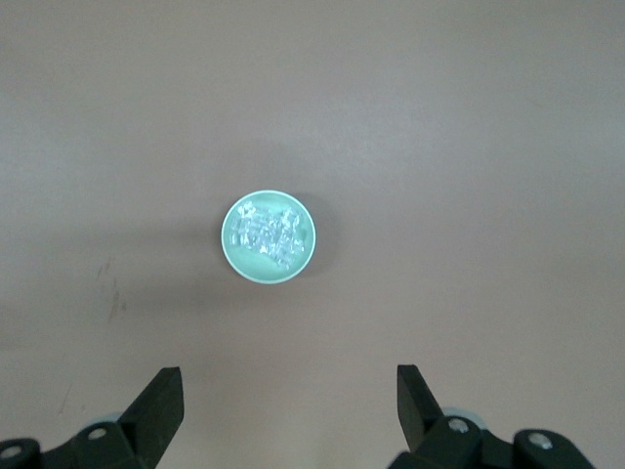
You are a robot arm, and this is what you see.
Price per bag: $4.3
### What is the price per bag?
$4.3

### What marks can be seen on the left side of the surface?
There are a few faint, dark scuff marks.

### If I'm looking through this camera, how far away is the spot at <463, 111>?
About 57.7 centimeters from the camera.

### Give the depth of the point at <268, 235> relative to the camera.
Its depth is about 56.9 centimeters.

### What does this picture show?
A small light green bowl of clear, shiny pieces sits on a plain greyish surface, with two black gripper fingers reaching in from the bottom.

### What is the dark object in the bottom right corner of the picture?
It is a black finger of the gripper.

